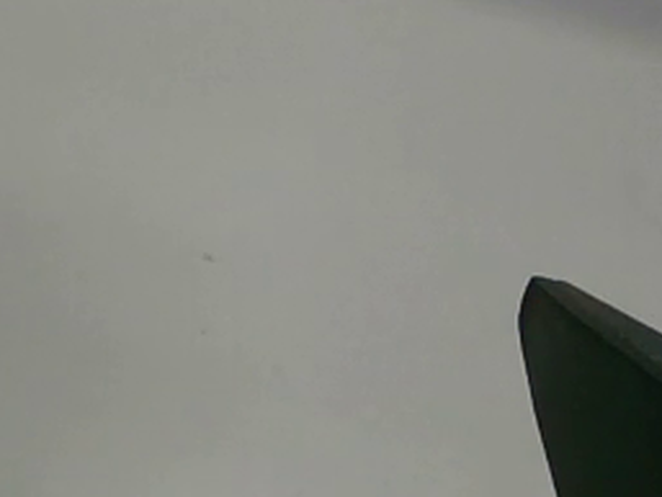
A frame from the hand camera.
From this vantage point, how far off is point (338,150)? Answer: Around 47.6 centimeters.
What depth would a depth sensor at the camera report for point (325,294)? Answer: Around 44.6 centimeters.
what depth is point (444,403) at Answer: Around 44.2 centimeters.
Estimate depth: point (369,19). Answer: Around 51.2 centimeters.
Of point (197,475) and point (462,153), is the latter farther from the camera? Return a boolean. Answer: True
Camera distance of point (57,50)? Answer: Around 45.7 centimeters.
